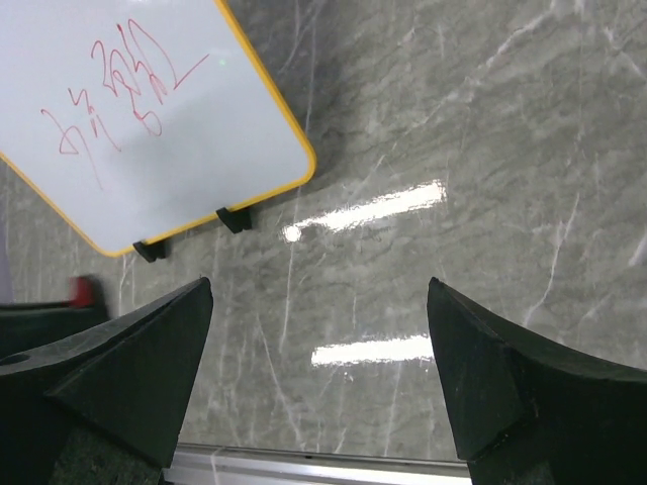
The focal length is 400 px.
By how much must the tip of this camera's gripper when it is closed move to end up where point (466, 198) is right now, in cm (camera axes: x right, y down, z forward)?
(11.2, -5.2, 16.4)

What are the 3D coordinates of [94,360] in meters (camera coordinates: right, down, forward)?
(-0.047, 0.024, 0.078)

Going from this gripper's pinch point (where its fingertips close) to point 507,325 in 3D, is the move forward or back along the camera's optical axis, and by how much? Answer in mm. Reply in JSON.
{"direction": "back", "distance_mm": 51}

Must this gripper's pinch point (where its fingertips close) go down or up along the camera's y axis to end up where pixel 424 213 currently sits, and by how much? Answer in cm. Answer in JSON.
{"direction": "up", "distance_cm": 4.1}

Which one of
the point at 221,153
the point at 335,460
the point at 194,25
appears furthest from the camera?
the point at 335,460

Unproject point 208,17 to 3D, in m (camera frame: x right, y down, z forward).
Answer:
(-0.089, -0.162, 0.286)

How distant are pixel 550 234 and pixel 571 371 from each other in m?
0.250

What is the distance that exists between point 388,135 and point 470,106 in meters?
0.070

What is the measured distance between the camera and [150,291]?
521 mm

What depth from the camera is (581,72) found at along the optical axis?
271 mm

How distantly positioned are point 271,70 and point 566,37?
0.859ft

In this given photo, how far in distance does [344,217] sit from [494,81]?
0.166m

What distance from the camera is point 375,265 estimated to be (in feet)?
1.168

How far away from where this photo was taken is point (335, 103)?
368 mm

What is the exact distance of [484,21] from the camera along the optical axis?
30.0cm

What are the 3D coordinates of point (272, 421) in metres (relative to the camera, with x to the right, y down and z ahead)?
(-0.064, 0.195, 0.426)

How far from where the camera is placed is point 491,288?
12.10 inches

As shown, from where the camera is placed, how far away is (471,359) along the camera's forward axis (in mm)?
101

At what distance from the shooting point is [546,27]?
0.918 feet

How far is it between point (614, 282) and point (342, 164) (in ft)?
0.757

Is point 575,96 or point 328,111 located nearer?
point 575,96

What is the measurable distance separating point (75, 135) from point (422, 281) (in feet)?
1.204

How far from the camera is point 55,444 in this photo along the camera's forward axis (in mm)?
68

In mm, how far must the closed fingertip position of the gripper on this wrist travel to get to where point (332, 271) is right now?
230

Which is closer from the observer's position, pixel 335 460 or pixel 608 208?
pixel 608 208

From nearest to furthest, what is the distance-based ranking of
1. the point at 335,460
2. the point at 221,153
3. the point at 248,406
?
the point at 221,153
the point at 335,460
the point at 248,406
